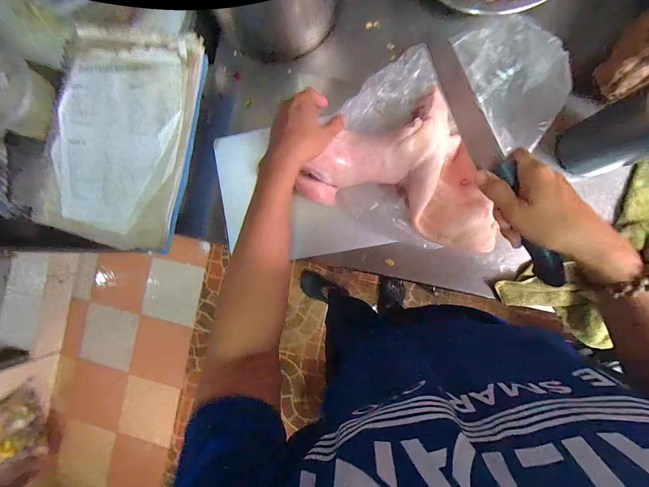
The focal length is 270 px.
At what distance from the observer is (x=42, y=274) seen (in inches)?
53.70

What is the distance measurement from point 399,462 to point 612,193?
0.473 m

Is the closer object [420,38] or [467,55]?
[467,55]

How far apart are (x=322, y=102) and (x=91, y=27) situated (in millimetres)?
395

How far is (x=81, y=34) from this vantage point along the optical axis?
42.3 centimetres

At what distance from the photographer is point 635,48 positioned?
0.329m

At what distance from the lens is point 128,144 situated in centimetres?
41.2

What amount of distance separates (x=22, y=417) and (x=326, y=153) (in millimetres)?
1684

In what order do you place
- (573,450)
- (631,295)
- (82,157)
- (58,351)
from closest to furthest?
(573,450), (631,295), (82,157), (58,351)

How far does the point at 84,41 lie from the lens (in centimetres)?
42.1

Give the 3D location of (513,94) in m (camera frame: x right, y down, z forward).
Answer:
(0.258, -0.203, 0.372)

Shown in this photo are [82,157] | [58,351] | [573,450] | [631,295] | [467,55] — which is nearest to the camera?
[573,450]

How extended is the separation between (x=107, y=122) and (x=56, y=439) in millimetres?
1612

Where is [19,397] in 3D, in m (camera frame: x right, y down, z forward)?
(-1.313, 0.661, 1.173)

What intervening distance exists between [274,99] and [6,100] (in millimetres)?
404

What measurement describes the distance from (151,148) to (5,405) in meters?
1.520

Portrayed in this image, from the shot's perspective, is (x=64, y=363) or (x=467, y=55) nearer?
(x=467, y=55)

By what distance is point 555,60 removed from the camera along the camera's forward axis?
0.330m

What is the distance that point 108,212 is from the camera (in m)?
0.424

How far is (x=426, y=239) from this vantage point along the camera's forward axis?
15.00 inches

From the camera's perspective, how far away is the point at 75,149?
426mm

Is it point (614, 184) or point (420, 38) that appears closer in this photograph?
point (614, 184)

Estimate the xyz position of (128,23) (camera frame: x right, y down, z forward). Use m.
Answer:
(-0.302, -0.339, 0.420)
